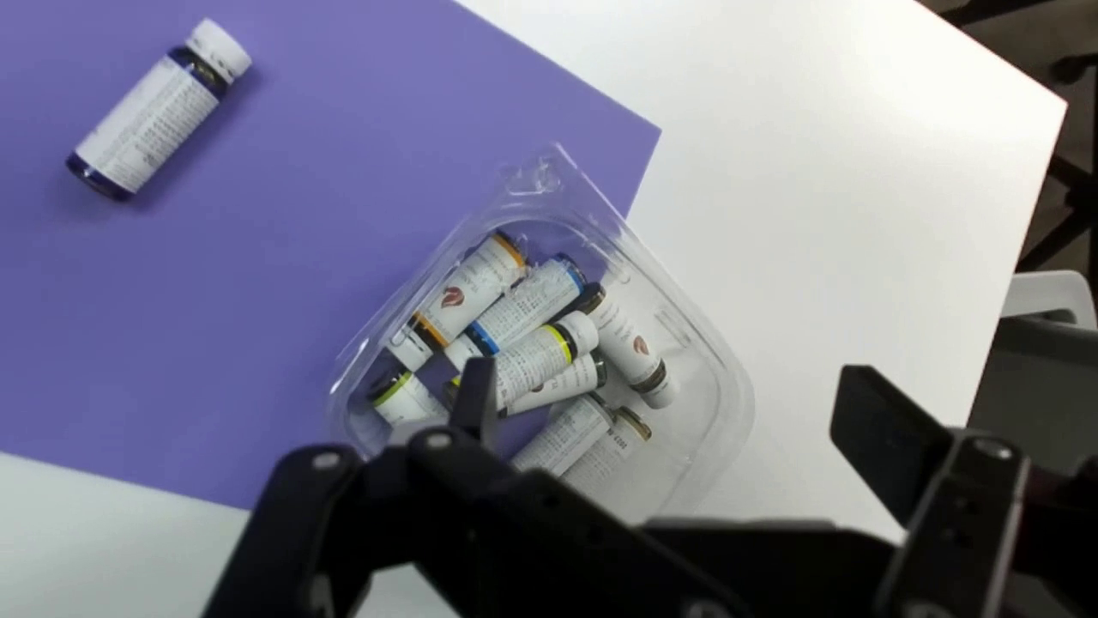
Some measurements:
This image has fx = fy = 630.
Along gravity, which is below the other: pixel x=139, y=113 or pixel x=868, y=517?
pixel x=868, y=517
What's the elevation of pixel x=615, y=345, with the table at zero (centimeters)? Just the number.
2.4
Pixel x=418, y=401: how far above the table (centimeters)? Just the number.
2.4
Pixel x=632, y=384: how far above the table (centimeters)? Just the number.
1.8
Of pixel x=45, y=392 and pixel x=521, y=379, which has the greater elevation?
pixel x=521, y=379
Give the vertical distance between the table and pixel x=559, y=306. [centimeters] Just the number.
2.1
